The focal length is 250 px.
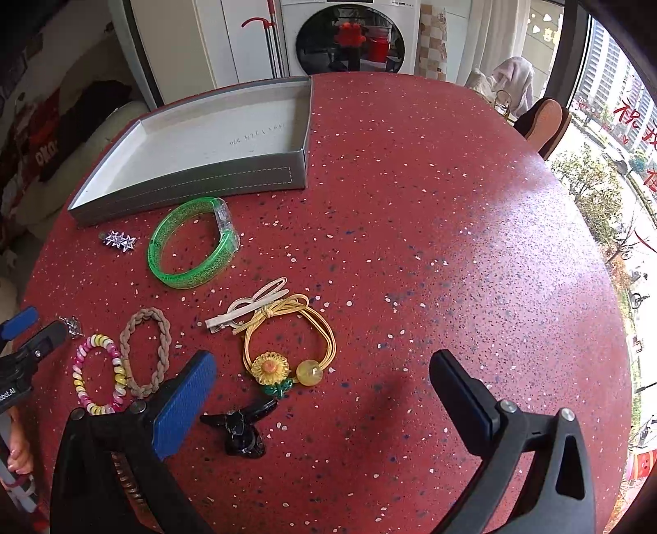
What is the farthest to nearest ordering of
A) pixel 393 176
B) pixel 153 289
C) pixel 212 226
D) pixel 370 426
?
pixel 393 176, pixel 212 226, pixel 153 289, pixel 370 426

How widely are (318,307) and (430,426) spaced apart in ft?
0.337

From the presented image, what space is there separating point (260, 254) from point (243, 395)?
0.308 feet

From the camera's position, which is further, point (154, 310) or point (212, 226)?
point (212, 226)

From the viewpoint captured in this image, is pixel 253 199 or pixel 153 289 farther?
pixel 253 199

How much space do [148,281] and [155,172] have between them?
13.9 cm

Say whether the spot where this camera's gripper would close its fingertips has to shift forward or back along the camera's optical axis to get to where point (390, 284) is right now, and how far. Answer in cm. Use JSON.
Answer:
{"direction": "forward", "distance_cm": 3.7}

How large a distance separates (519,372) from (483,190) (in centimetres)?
19.8

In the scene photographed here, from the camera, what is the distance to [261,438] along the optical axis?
11.4cm

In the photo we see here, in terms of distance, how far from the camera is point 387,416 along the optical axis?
0.411ft

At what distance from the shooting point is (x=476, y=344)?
14.8 cm

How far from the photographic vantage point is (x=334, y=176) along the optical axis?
0.713 ft

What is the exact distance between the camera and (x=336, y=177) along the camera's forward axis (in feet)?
0.711

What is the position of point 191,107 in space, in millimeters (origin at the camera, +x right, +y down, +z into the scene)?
(-187, -250, 265)

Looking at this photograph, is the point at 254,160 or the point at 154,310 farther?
the point at 254,160

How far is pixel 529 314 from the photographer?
0.160m

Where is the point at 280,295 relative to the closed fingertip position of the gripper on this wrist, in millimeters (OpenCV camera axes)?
(-27, -27, 24)

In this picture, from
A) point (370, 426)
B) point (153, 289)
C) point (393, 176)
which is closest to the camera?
point (370, 426)

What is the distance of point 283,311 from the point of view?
0.488ft

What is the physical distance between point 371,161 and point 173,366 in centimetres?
24.8

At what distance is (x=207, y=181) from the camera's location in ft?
0.543

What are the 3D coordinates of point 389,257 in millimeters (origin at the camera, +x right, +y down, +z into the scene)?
(49, -16, 177)

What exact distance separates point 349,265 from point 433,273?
63 mm

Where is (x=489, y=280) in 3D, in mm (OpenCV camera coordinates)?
(137, 0, 173)

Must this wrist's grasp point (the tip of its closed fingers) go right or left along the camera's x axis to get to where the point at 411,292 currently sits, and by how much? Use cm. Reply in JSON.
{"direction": "right", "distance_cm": 6.0}

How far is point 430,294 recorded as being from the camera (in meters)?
0.164

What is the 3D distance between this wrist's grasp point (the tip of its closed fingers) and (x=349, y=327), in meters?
0.027
